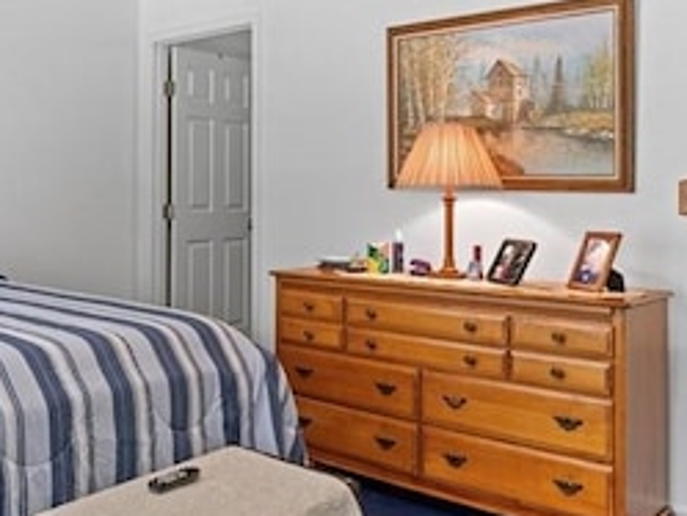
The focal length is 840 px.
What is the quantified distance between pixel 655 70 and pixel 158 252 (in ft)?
9.74

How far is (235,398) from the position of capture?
100 inches

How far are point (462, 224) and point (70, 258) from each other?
7.56 ft

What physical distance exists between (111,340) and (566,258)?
1.97m

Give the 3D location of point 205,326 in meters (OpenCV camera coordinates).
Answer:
(-0.43, 0.21, 2.59)

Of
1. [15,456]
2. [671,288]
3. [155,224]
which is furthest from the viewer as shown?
[155,224]

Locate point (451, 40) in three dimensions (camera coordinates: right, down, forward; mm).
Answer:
(446, -954, 3748)

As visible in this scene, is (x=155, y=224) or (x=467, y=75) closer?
(x=467, y=75)

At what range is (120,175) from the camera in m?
5.01

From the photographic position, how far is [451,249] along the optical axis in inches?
140

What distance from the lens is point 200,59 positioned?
5298 mm

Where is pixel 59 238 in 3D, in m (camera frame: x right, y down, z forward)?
(-1.65, -0.11, 4.67)

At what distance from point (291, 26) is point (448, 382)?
2.04 m

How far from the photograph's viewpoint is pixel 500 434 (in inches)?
125

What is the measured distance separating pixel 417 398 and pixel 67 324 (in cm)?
146

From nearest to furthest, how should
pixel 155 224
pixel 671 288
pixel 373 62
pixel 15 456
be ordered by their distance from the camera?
pixel 15 456
pixel 671 288
pixel 373 62
pixel 155 224

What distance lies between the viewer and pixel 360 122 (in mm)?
4096

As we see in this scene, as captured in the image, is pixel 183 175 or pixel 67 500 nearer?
pixel 67 500

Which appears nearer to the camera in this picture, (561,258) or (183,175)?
(561,258)

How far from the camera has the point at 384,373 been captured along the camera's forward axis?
342 centimetres

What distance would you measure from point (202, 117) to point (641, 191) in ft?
9.48

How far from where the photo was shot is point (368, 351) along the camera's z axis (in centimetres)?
347

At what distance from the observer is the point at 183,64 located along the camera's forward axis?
16.9ft
